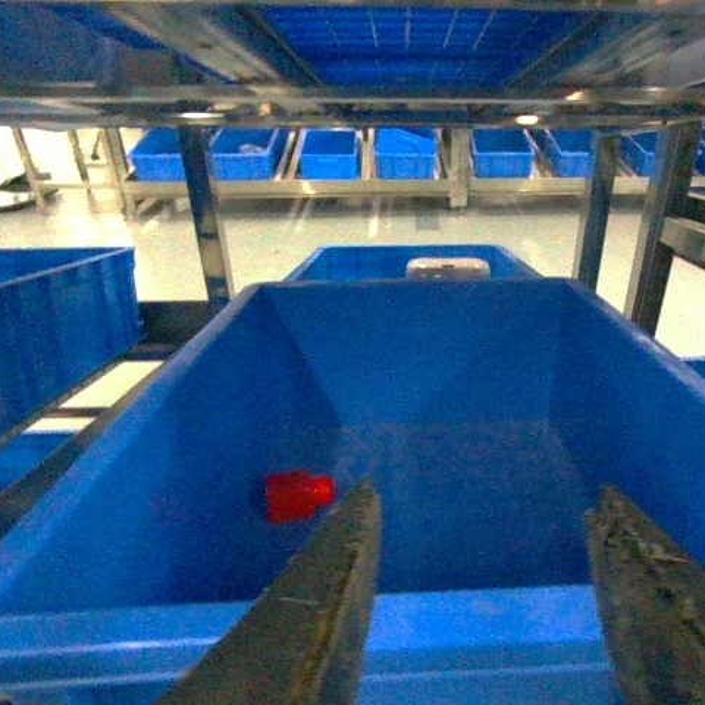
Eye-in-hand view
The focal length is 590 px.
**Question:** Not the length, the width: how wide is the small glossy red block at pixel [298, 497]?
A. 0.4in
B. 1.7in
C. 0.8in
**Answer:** B

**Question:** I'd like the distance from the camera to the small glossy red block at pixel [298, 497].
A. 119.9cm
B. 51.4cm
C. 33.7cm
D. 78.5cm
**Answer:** B

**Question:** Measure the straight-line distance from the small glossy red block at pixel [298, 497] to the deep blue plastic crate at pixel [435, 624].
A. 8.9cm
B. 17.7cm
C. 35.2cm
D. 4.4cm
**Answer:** C

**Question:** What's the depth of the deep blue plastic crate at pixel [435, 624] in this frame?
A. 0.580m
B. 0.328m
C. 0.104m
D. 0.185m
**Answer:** D

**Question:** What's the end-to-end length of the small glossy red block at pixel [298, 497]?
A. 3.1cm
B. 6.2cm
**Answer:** B

